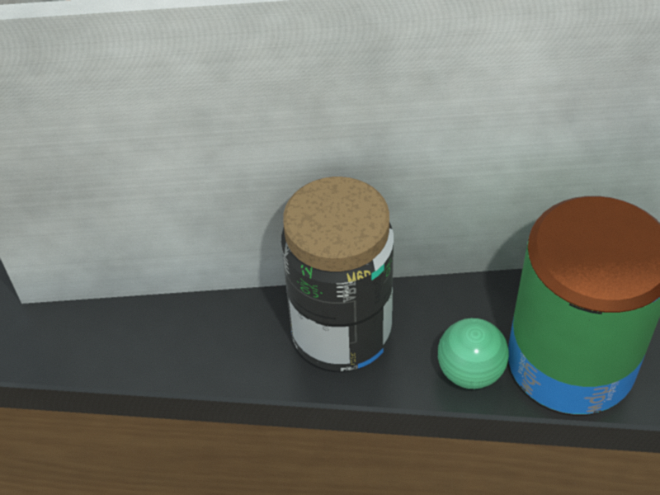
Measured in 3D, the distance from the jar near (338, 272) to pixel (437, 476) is 1.120 metres.
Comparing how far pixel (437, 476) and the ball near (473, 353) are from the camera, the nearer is the ball near (473, 353).
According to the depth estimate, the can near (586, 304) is 0.501 metres from the camera.
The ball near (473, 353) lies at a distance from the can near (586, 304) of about 0.087 metres.
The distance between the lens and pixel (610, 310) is 0.500 metres.
